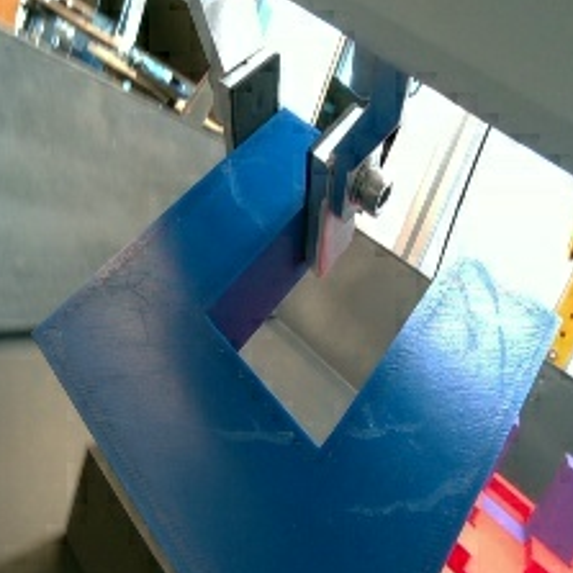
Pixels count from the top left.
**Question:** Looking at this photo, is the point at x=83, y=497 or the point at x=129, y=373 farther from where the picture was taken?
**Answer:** the point at x=83, y=497

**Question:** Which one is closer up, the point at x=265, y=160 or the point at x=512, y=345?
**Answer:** the point at x=512, y=345

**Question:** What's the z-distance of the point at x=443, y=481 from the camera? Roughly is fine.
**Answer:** 9 centimetres

